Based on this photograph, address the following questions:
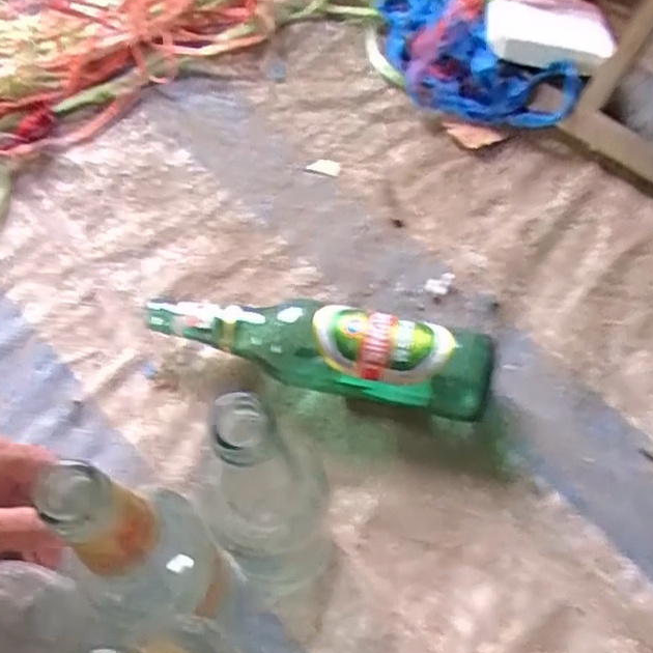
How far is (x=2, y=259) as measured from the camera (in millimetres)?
630

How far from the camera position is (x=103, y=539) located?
272 millimetres

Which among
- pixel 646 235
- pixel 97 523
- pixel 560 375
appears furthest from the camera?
pixel 646 235

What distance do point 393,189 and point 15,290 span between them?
0.350 m

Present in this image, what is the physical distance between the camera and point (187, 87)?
72.7cm

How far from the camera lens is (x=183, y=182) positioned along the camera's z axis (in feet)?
2.182

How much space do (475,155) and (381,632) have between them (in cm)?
43.8

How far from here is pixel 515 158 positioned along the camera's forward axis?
0.676 meters

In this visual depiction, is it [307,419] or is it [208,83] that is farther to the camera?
[208,83]

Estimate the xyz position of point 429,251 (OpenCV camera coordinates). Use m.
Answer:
(0.091, -0.066, 0.623)

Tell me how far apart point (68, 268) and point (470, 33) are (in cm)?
43.8

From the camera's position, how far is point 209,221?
0.640 metres

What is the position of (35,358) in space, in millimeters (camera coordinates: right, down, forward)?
(-240, 26, 581)

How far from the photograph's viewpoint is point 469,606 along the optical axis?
478 millimetres

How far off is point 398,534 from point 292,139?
1.263 ft

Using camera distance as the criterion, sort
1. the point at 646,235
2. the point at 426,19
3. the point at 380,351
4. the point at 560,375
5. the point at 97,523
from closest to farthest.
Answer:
the point at 97,523, the point at 380,351, the point at 560,375, the point at 646,235, the point at 426,19

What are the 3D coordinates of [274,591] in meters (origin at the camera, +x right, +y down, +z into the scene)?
(-0.037, 0.185, 0.486)

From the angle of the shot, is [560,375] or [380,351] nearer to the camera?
[380,351]

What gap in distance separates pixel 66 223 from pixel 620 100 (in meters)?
0.541

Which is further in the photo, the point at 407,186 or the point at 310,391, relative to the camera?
the point at 407,186

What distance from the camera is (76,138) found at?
69.7cm

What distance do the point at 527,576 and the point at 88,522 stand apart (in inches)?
13.53

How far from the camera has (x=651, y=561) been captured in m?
0.499
